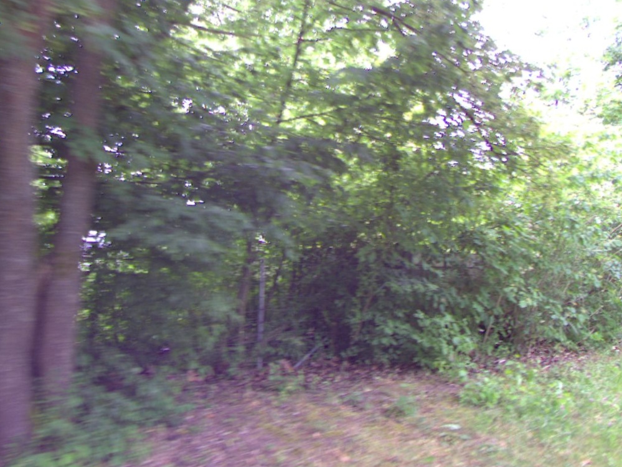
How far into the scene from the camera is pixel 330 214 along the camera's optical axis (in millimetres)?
6240

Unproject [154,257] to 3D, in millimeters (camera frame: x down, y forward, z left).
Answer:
(238, 6117, 1586)

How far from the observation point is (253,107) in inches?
144

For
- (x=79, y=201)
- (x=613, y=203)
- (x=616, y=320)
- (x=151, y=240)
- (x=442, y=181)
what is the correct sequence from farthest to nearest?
(x=616, y=320) → (x=613, y=203) → (x=442, y=181) → (x=79, y=201) → (x=151, y=240)

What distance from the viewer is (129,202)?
366cm

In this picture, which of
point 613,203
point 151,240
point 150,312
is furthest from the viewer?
point 613,203

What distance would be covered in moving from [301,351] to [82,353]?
2.68 m

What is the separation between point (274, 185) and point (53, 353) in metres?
3.12

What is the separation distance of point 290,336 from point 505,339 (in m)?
2.68

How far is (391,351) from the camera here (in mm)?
6865

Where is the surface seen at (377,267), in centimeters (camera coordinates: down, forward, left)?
(38, 729, -73)

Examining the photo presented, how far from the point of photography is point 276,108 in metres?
3.53

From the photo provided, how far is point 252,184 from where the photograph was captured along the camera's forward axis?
422cm

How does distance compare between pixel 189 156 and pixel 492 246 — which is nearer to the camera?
pixel 189 156

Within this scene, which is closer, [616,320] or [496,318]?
[496,318]

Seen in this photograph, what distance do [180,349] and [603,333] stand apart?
543cm

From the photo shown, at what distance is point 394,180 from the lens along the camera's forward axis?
6453 millimetres

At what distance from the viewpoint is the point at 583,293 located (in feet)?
26.3

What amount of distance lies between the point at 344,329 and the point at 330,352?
30 centimetres

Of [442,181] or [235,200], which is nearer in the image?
[235,200]

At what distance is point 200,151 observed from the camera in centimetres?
428

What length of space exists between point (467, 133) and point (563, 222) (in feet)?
7.92

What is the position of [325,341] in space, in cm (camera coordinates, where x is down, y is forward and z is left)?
(119, 716, -15)
